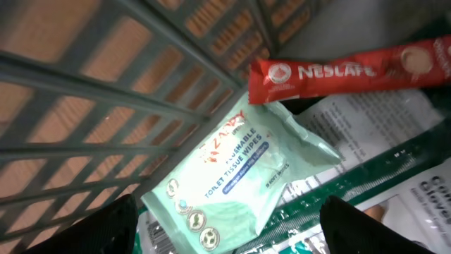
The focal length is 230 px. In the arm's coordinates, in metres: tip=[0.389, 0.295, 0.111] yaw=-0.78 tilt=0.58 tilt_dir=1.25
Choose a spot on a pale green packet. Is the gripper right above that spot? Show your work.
Pale green packet: pixel (212, 202)
Spot straight below the gripper: (250, 184)
Error right in the image ≈ -0.026 m
Error up in the image ≈ -0.014 m
Image right, in the arm's axes = (cos(yaw), sin(yaw)) = (cos(-0.78), sin(-0.78)) = (0.711, -0.703)
Image up, in the arm's axes = (-sin(yaw), cos(yaw)) = (0.703, 0.711)
Move = error right · image right + error up · image up = -0.026 · (0.711, -0.703) + (-0.014) · (0.703, 0.711) = (-0.028, 0.008) m
Target = tip + move = (0.389, 0.295) + (-0.028, 0.008) = (0.361, 0.303) m
Distance to move = √((-0.028)² + 0.008²) = 0.029 m
Lined up (within 0.02 m)? 0.029 ≥ 0.02, so no
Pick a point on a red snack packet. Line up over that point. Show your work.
Red snack packet: pixel (412, 65)
Spot straight below the gripper: (250, 184)
Error right in the image ≈ 0.099 m
Error up in the image ≈ 0.074 m
Image right, in the arm's axes = (cos(yaw), sin(yaw)) = (cos(-0.78), sin(-0.78)) = (0.711, -0.703)
Image up, in the arm's axes = (-sin(yaw), cos(yaw)) = (0.703, 0.711)
Move = error right · image right + error up · image up = 0.099 · (0.711, -0.703) + 0.074 · (0.703, 0.711) = (0.122, -0.017) m
Target = tip + move = (0.389, 0.295) + (0.122, -0.017) = (0.511, 0.278) m
Distance to move = √(0.122² + (-0.017)²) = 0.123 m
Lined up before the move (within 0.02 m)? 0.123 ≥ 0.02, so no
